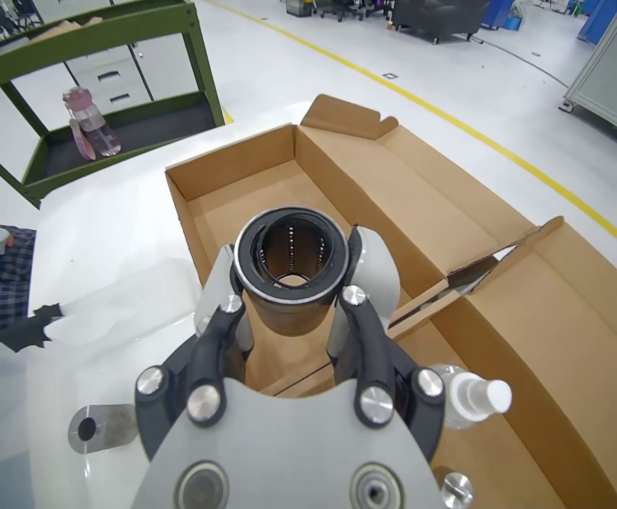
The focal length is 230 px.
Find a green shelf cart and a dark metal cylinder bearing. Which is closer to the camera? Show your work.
Green shelf cart: pixel (96, 42), depth: about 46.6 cm
Dark metal cylinder bearing: pixel (289, 313), depth: about 10.2 cm
Compare the depths: 10.2 < 46.6
Answer: dark metal cylinder bearing
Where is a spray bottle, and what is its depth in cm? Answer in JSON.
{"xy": [470, 395], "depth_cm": 11.7}
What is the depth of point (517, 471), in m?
0.181
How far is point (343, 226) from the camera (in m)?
0.332
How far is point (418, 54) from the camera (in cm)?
232.5
